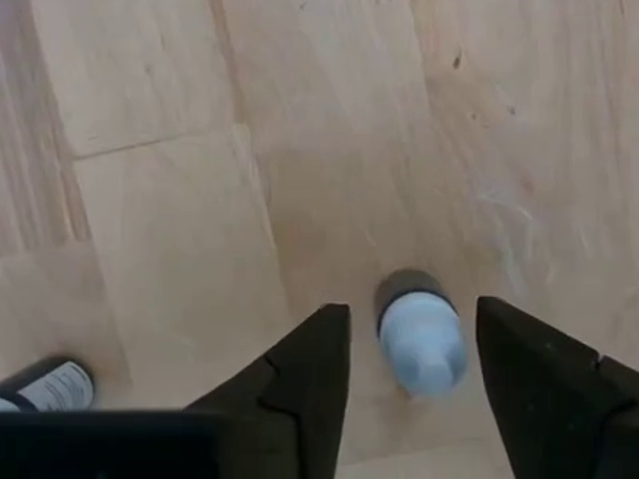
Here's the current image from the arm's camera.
How far does the camera sit from the point at <596, 184> in millimetres? about 117 millimetres
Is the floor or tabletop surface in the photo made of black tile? No, the surface is light brown and looks like wood.
Guess how far the whitish cap at <421, 339> is from the lens. In millimetres, please. about 89 millimetres
I need the actual distance from the whitish cap at <421, 339> to the point at <463, 47>, not the on-screen one. In millimetres, please. about 76 millimetres
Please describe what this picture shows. The picture shows the dark jaws of a gripper on either side of a small object with a pale, whitish top on a light wooden surface, with a dark item bearing a printed label partly visible at the lower left.
please estimate depth for the point at <245, 76>
In millimetres, please. about 123 millimetres
